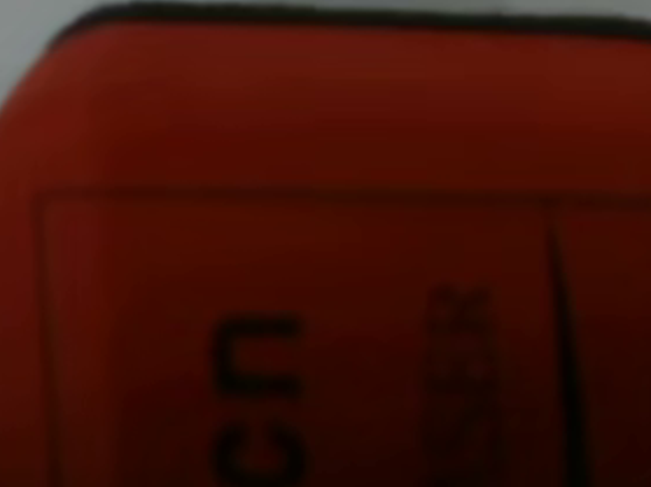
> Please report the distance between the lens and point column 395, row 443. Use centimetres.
9.8 centimetres.
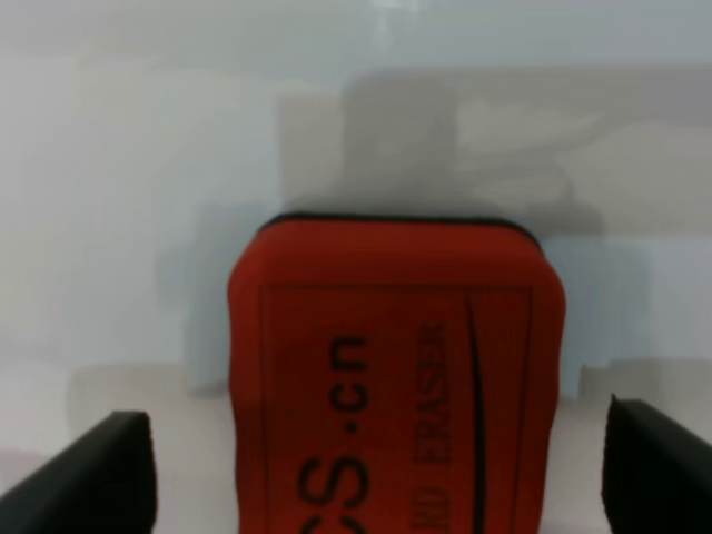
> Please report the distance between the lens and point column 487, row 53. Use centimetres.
13.4 centimetres.
